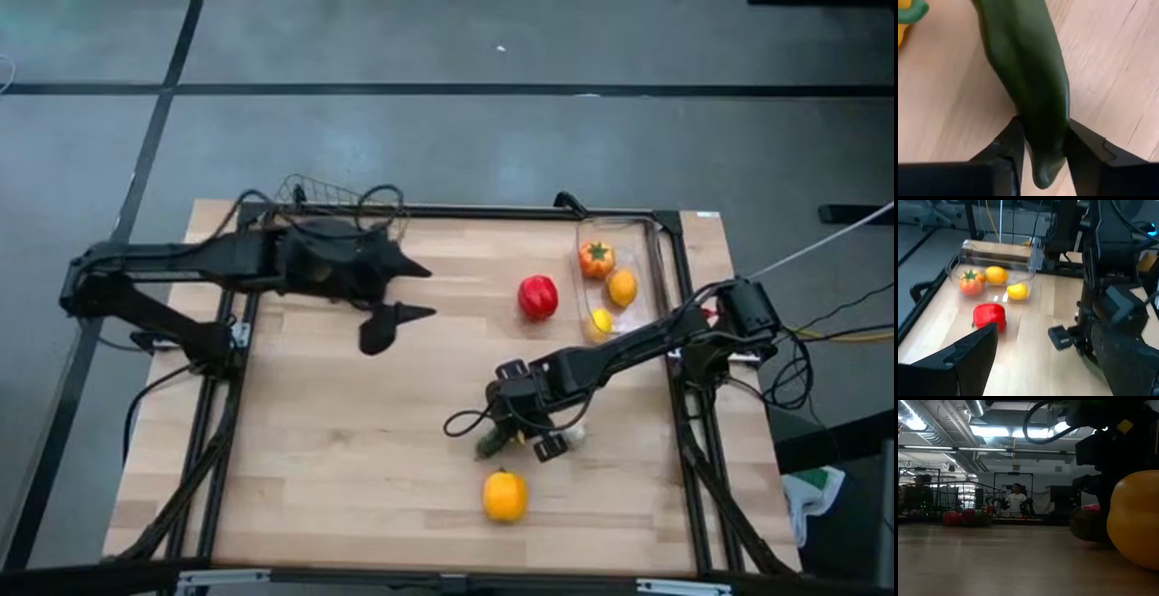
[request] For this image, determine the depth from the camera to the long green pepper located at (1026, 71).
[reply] Measured from the camera, the long green pepper located at (1026, 71) is 3.4 in away.
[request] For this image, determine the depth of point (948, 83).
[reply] Measured from the camera, point (948, 83) is 4.6 in away.
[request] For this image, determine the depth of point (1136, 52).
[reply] Measured from the camera, point (1136, 52) is 4.6 in away.
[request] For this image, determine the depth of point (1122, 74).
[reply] Measured from the camera, point (1122, 74) is 4.6 in away.
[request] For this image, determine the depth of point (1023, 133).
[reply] Measured from the camera, point (1023, 133) is 3.6 in away.
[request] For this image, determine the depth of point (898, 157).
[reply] Measured from the camera, point (898, 157) is 4.8 in away.
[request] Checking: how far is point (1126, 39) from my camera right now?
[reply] Seen from the camera, point (1126, 39) lies at a depth of 4.5 in.
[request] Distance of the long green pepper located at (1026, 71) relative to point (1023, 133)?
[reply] From point (1023, 133) to the long green pepper located at (1026, 71) it is 1.3 in.
